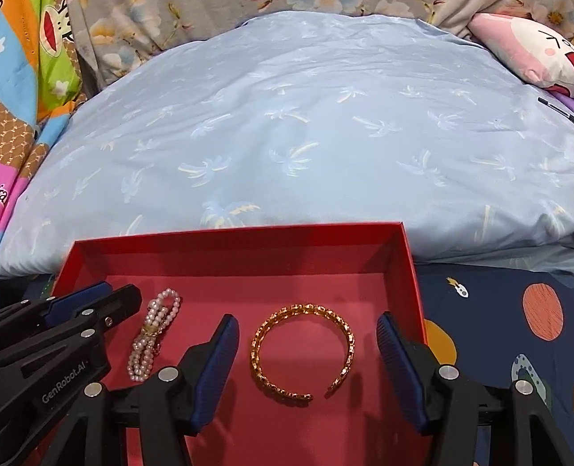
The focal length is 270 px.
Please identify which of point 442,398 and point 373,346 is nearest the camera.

point 442,398

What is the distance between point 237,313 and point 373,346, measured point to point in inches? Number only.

3.5

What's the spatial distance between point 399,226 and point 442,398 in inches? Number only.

4.0

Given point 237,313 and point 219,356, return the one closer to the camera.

point 219,356

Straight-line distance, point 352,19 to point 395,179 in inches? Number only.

28.8

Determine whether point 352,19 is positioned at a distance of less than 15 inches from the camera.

no

